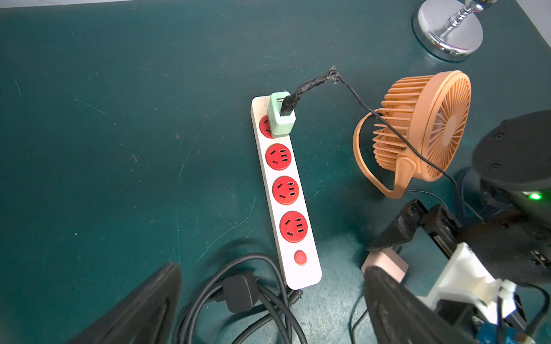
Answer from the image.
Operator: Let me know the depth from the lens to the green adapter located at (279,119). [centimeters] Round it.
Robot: 23
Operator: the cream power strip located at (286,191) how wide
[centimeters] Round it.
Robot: 5
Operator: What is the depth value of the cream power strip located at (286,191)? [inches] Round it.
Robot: 10
